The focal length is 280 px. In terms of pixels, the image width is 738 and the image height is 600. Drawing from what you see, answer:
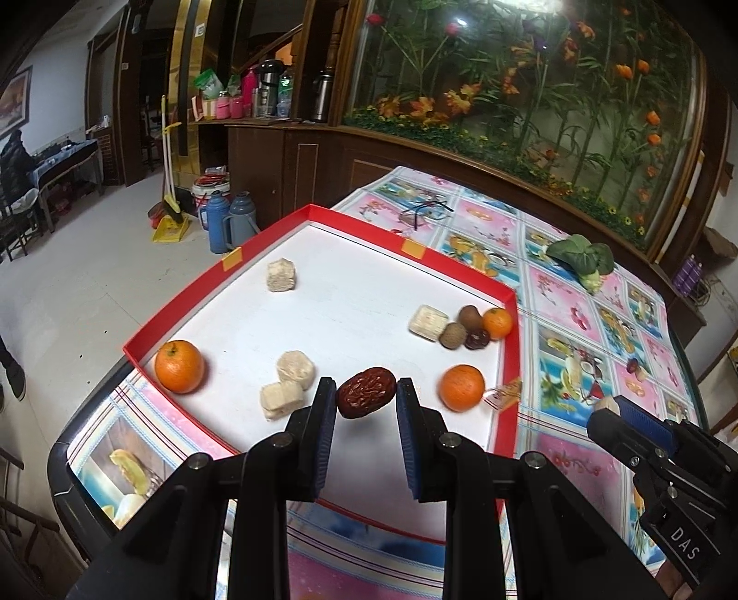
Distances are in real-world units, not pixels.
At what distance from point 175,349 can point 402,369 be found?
160 millimetres

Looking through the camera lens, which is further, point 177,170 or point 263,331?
point 177,170

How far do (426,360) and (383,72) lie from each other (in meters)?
1.417

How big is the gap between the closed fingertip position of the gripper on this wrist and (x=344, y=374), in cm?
6.8

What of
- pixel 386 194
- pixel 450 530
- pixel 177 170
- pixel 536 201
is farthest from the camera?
pixel 177 170

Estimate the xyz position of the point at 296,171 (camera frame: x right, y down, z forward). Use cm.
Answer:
(-35.2, -71.7, 129.9)

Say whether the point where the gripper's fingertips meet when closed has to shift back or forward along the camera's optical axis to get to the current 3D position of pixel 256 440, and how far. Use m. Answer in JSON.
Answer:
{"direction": "forward", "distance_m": 0.020}

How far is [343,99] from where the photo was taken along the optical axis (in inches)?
42.96

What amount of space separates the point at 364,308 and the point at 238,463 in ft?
0.611

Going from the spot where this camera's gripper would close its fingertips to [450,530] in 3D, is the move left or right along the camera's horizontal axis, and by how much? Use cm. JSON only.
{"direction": "right", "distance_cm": 2.0}

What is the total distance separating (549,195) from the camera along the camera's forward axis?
39.44 inches

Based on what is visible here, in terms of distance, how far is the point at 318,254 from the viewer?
11.44 inches

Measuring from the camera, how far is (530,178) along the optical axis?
1032mm

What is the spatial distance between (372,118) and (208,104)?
1022mm

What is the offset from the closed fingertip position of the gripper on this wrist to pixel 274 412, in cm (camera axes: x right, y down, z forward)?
(-5.3, 2.3, 2.2)

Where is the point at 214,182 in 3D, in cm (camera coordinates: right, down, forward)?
(-92.8, -79.8, 143.3)

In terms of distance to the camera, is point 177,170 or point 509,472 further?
point 177,170

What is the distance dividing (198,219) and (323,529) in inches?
83.86

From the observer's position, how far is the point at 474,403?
0.179 metres

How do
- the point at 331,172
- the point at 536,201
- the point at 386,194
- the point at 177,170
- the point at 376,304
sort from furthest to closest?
the point at 177,170 → the point at 331,172 → the point at 536,201 → the point at 386,194 → the point at 376,304

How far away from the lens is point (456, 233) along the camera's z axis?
0.420 m

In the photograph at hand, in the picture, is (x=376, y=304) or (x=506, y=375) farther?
(x=376, y=304)

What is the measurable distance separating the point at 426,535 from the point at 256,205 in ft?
5.410

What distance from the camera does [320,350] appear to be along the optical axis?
20.7 centimetres

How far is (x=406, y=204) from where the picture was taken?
0.458m

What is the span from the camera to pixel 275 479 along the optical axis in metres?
0.062

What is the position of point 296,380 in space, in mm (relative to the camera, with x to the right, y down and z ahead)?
(-43, 42, 170)
